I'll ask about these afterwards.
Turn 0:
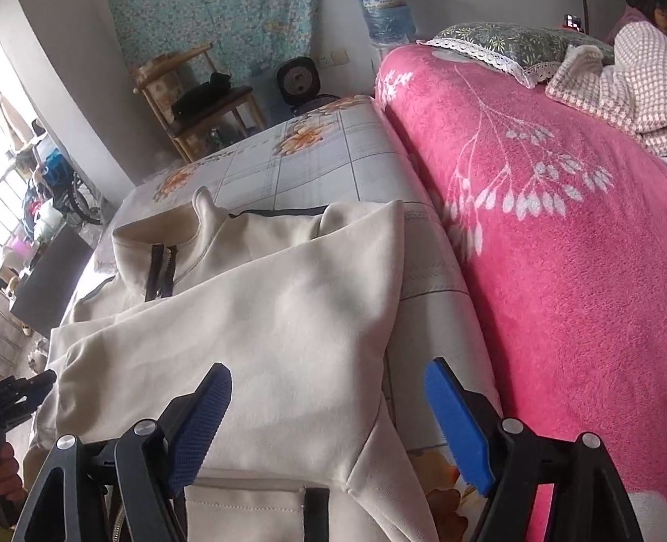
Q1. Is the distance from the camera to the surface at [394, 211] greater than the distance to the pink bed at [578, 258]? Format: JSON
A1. {"answer": true}

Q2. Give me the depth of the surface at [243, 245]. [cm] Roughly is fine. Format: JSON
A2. {"answer_cm": 30}

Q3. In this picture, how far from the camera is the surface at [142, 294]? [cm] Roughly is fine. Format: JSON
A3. {"answer_cm": 31}

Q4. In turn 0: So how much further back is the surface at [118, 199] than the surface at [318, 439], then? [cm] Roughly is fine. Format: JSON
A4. {"answer_cm": 134}

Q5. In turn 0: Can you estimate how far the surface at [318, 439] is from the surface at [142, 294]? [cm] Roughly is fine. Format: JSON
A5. {"answer_cm": 28}

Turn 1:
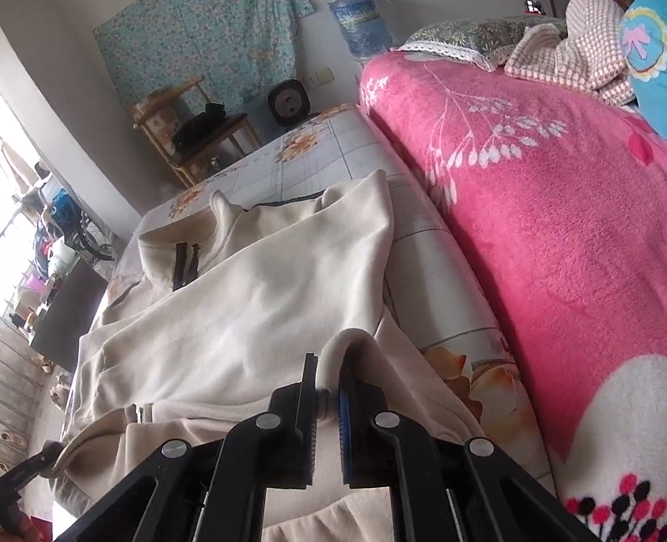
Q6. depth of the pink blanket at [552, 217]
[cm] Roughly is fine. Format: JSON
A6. {"answer_cm": 17}

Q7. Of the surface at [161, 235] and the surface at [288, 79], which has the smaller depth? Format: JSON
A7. {"answer": "surface at [161, 235]"}

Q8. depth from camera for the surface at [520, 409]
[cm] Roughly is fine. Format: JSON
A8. {"answer_cm": 13}

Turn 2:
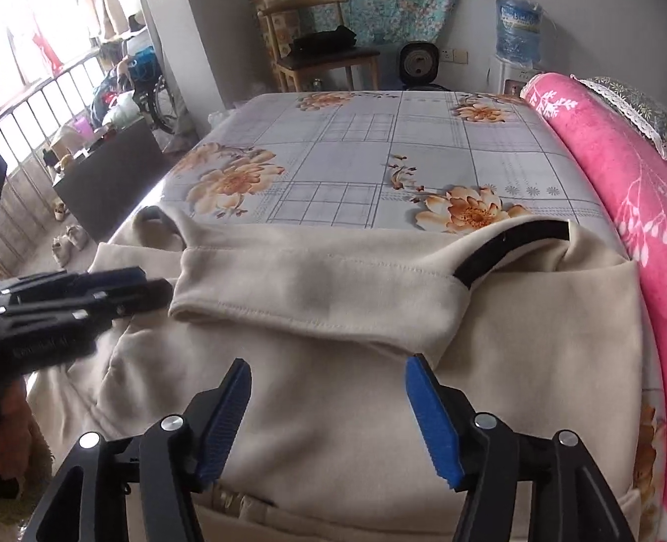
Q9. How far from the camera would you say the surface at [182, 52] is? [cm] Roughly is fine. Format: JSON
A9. {"answer_cm": 120}

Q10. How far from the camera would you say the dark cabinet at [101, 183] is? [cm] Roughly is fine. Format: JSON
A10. {"answer_cm": 109}

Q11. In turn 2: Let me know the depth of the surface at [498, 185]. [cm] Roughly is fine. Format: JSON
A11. {"answer_cm": 28}

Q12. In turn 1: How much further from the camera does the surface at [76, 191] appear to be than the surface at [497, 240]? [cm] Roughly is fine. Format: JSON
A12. {"answer_cm": 112}

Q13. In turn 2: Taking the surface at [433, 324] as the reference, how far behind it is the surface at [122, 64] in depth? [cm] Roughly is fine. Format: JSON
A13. {"answer_cm": 105}

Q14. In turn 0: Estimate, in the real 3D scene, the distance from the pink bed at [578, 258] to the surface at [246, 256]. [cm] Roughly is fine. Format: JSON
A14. {"answer_cm": 29}

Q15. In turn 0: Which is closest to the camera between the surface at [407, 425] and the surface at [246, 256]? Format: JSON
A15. {"answer": "surface at [407, 425]"}

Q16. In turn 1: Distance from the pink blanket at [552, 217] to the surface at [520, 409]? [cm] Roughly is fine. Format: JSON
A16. {"answer_cm": 13}

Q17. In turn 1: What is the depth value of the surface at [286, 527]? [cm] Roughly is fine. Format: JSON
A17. {"answer_cm": 12}

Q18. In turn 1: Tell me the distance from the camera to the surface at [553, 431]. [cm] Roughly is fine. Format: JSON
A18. {"answer_cm": 12}

